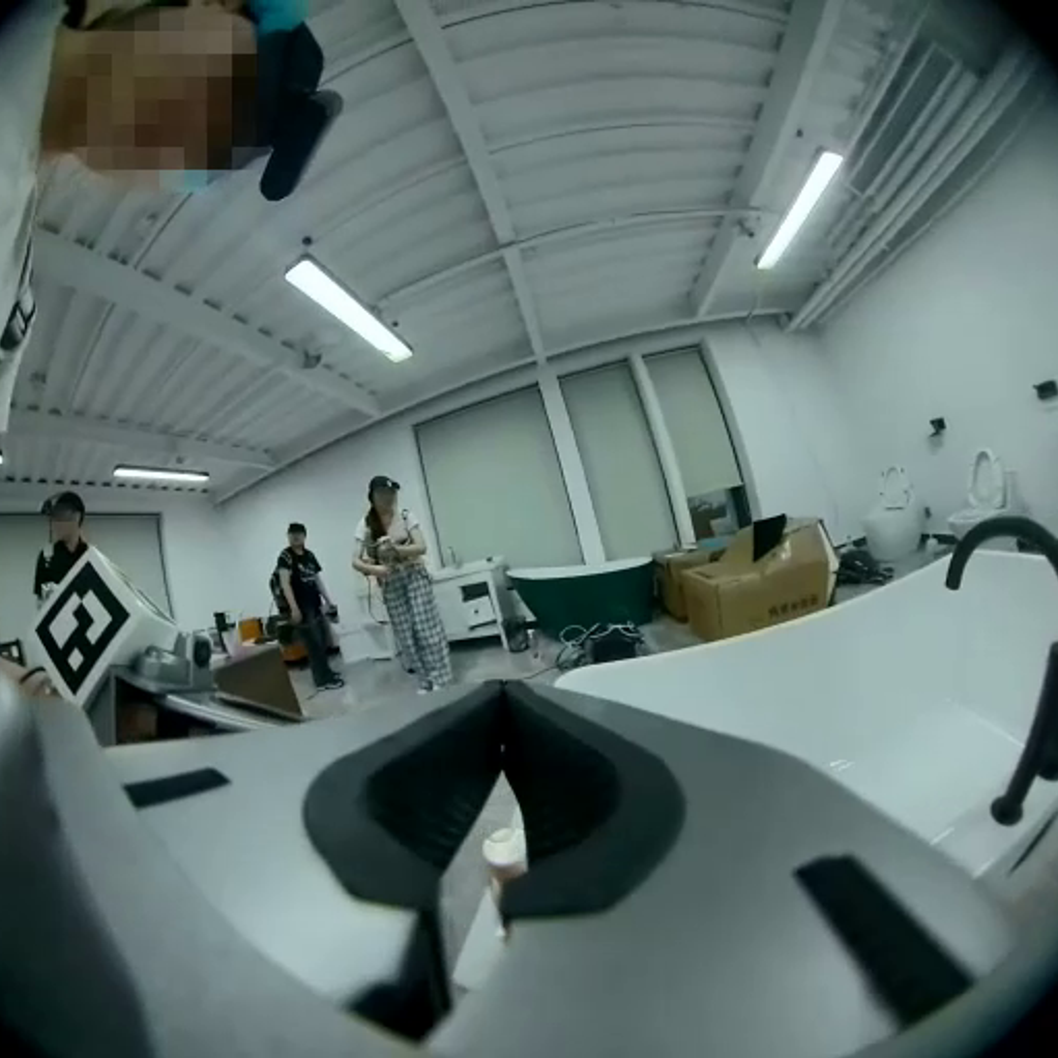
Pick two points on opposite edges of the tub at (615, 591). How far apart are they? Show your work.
True size ≈ 113.4 cm
Edge pixels: (525, 604), (653, 591)
Size in pixels = √((653 - 525)² + (604 - 591)²) = 129 px
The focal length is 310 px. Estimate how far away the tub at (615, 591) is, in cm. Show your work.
Distance = focal length · true size / size in pixels = 310 · 113.4 / 129 = 272.5 cm
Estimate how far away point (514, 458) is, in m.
3.445
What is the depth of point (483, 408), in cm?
352.6
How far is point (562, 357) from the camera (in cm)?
320.8
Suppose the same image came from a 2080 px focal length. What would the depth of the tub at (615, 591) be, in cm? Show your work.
Distance = focal length · true size / size in pixels = 2080 · 113.4 / 129 = 1828.5 cm
